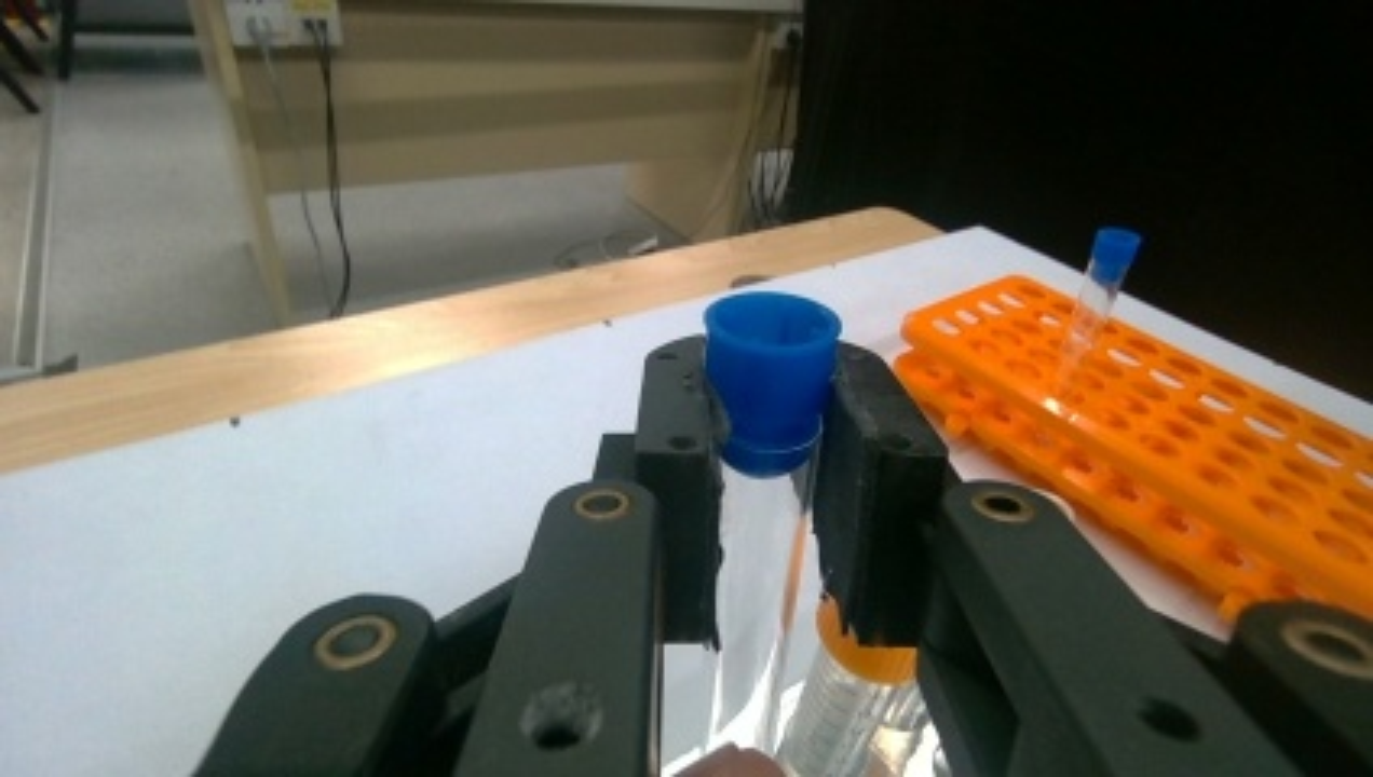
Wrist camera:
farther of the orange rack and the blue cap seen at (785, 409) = The orange rack.
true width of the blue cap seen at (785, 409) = 0.016 metres.
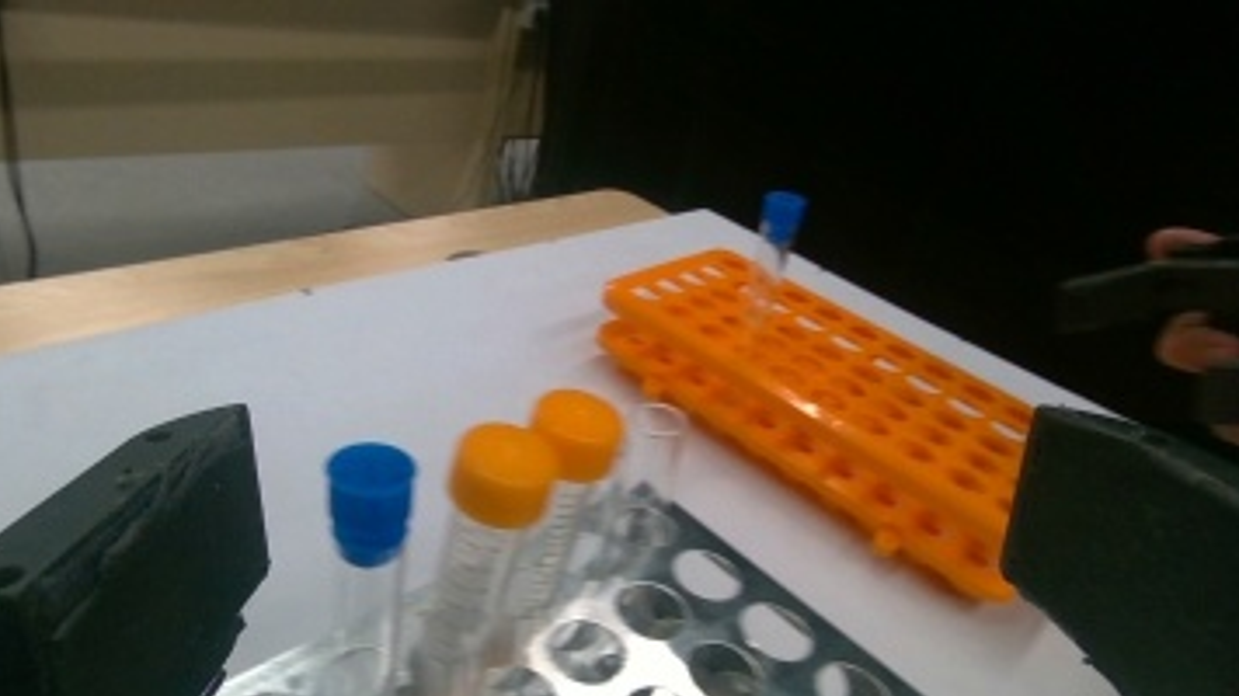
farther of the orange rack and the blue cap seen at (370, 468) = The orange rack.
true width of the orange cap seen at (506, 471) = 0.019 metres.
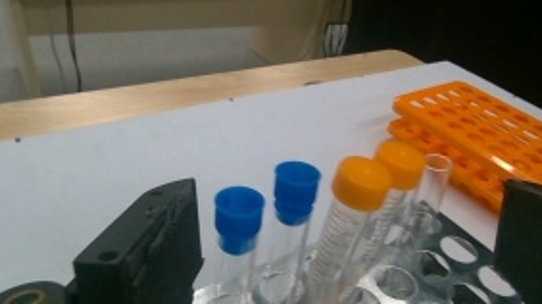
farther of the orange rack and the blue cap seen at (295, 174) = The orange rack.
